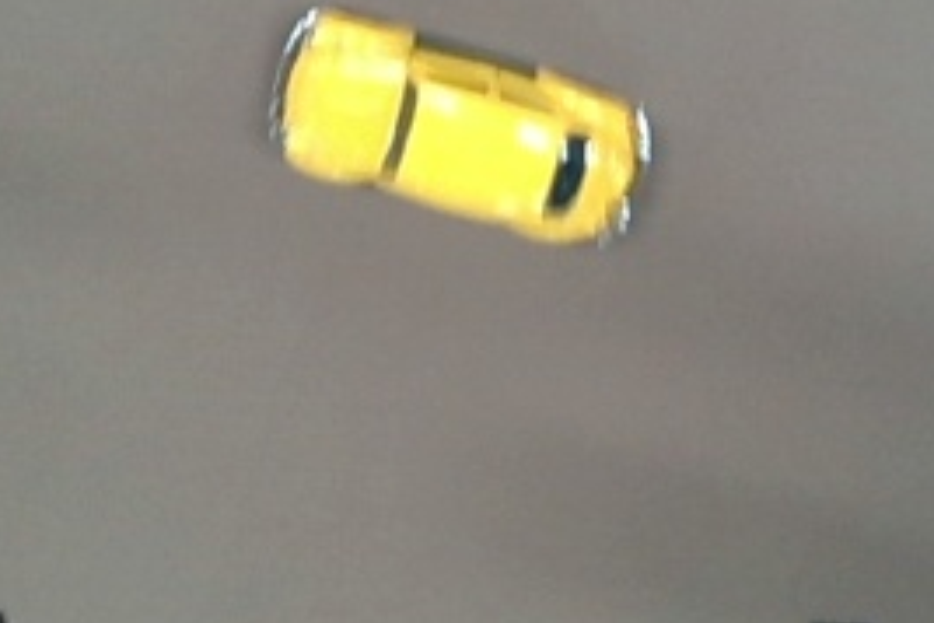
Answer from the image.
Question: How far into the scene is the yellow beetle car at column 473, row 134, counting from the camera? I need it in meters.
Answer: 0.383

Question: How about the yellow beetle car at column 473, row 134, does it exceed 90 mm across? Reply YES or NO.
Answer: NO

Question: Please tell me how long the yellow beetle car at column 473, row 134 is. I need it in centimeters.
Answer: 11.0

